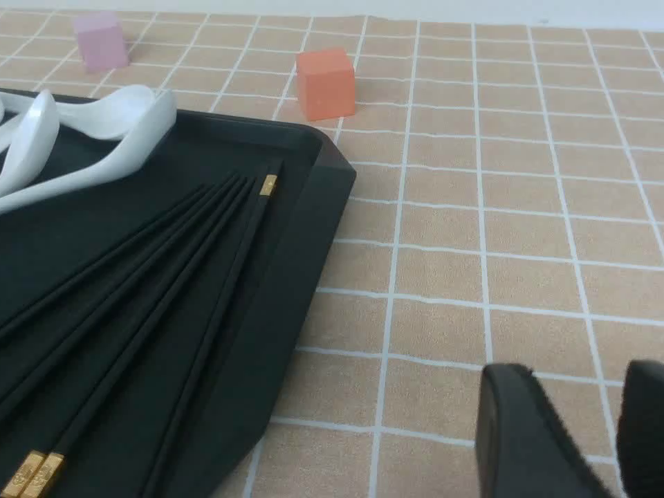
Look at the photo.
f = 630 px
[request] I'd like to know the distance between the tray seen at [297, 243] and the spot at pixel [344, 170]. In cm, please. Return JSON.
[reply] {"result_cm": 7.2}
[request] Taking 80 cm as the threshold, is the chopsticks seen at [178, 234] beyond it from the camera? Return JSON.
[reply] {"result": false}
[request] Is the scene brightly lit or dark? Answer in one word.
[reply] Bright
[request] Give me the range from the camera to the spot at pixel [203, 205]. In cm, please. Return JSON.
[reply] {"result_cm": 37.6}
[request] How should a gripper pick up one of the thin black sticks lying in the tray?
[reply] Close the jaws gently across its narrow width, near the middle of its length.
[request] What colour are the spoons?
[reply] The spoons are white.
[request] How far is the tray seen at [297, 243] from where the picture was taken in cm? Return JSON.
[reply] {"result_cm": 32.5}
